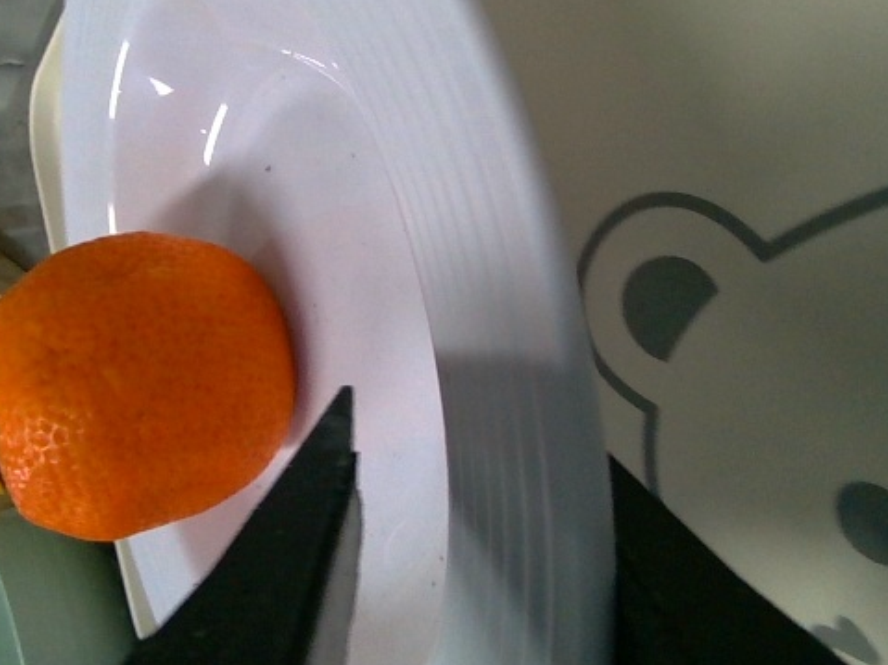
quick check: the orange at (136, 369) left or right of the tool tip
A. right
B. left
B
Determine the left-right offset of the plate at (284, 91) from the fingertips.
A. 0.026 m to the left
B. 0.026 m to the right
A
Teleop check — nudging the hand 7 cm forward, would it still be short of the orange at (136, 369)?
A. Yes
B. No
B
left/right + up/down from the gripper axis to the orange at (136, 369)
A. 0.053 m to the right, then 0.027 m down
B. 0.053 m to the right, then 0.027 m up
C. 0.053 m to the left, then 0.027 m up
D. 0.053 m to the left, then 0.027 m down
D
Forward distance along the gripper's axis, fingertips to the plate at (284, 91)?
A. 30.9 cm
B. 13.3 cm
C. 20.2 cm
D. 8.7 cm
D
